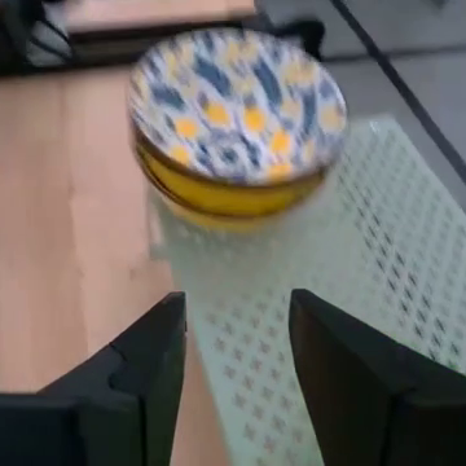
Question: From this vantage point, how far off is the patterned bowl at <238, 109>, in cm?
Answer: ~23.3 centimeters

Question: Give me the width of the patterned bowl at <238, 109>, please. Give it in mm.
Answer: ~112 millimeters

